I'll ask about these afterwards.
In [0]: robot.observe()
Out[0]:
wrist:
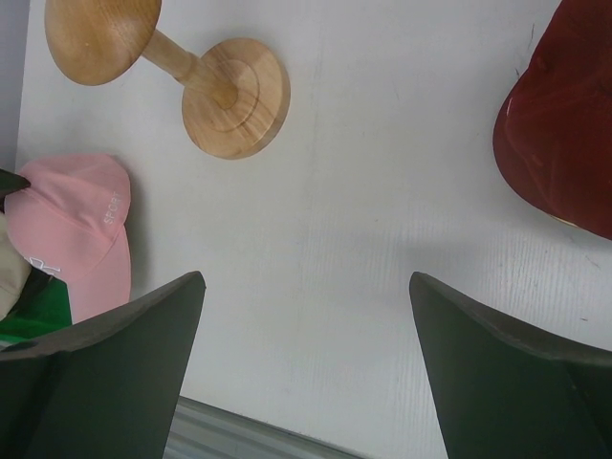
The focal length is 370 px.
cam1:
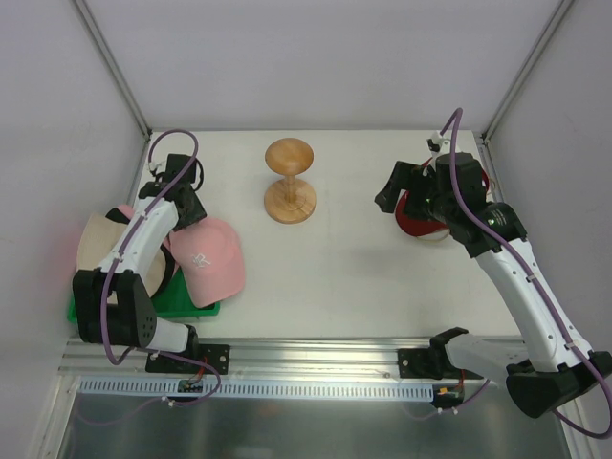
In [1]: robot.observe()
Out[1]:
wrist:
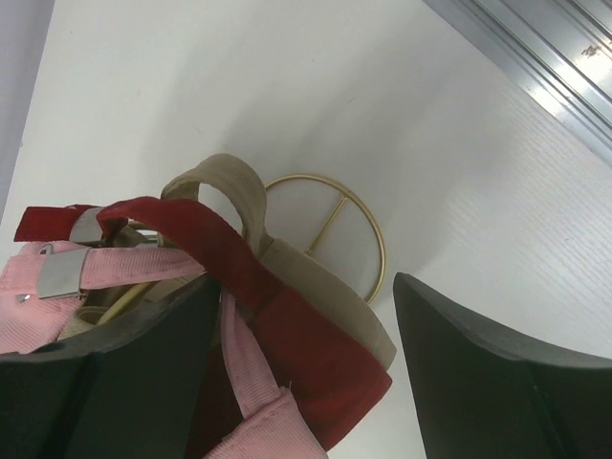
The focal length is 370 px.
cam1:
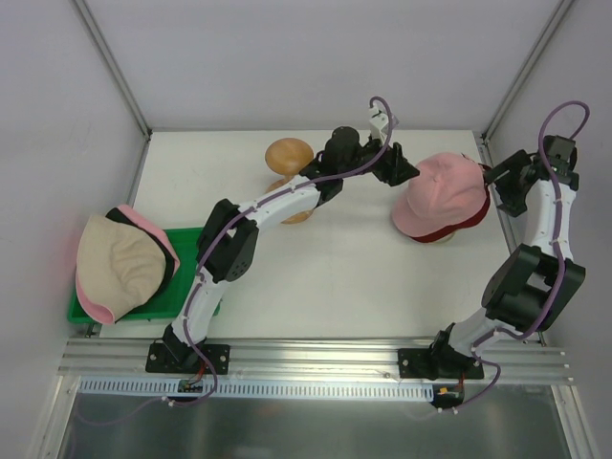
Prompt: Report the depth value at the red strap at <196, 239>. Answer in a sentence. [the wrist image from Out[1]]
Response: The camera depth at the red strap at <196, 239> is 13.2 centimeters.

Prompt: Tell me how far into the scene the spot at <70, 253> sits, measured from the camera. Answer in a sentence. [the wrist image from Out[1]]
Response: The range from the camera to the spot at <70, 253> is 14.3 centimeters.

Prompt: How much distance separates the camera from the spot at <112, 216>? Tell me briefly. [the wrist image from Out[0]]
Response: The spot at <112, 216> is at a depth of 49.6 centimeters.

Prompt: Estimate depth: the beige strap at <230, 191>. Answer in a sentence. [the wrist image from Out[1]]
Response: Seen from the camera, the beige strap at <230, 191> lies at a depth of 14.0 centimeters.

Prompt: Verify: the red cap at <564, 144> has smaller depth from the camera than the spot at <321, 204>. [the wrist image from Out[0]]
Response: yes

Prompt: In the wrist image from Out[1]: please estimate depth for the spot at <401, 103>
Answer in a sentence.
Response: Along the camera's viewing axis, the spot at <401, 103> is 27.4 centimeters out.

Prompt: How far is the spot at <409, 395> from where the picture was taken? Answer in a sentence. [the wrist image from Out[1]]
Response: The spot at <409, 395> has a depth from the camera of 34.8 centimeters.

